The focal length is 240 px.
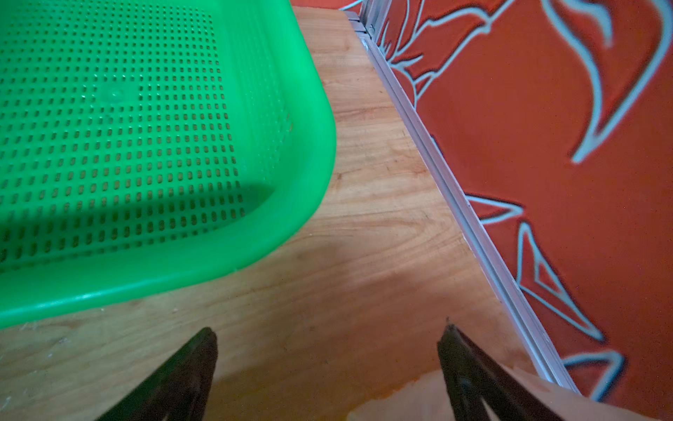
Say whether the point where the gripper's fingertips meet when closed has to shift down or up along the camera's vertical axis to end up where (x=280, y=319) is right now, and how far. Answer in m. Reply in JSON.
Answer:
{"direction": "down", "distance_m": 0.020}

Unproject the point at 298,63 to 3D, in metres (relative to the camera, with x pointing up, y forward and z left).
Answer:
(0.075, 0.133, 0.018)

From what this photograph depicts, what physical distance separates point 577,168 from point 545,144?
0.031 meters

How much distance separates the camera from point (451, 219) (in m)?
0.232

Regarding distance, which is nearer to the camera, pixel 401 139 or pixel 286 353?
pixel 286 353

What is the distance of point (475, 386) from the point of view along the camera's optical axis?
0.245 feet

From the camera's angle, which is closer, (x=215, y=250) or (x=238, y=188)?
(x=215, y=250)

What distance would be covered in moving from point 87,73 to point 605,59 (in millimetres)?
412

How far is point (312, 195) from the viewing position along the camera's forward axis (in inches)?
3.74

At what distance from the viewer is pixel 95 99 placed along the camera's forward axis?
0.193 metres

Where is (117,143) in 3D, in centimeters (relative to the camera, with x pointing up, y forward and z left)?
(4.4, 18.2, 16.3)

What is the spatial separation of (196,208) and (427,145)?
279 millimetres

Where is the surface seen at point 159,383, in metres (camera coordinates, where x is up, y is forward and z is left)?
(-0.047, 0.066, 0.048)

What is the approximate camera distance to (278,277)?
0.168 meters

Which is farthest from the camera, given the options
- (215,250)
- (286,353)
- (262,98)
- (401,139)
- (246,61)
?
(401,139)

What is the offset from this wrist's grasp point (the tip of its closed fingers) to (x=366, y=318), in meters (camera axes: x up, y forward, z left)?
(-0.025, 0.074, -0.026)

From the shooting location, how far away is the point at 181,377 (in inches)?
2.88

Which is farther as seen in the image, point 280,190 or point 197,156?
point 197,156

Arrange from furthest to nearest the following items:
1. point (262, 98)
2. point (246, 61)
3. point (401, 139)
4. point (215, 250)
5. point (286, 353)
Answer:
point (401, 139)
point (246, 61)
point (262, 98)
point (286, 353)
point (215, 250)

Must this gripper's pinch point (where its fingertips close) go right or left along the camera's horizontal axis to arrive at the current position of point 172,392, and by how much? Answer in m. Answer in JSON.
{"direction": "left", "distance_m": 0.047}

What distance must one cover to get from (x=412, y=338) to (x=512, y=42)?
26.6cm

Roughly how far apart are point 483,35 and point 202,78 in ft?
0.955

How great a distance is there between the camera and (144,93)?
20.6cm

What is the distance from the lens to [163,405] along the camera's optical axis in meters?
0.066

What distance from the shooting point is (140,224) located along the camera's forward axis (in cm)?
16.1

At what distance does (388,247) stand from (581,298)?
0.582ft

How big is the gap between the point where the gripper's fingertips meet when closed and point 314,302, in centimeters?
7.3
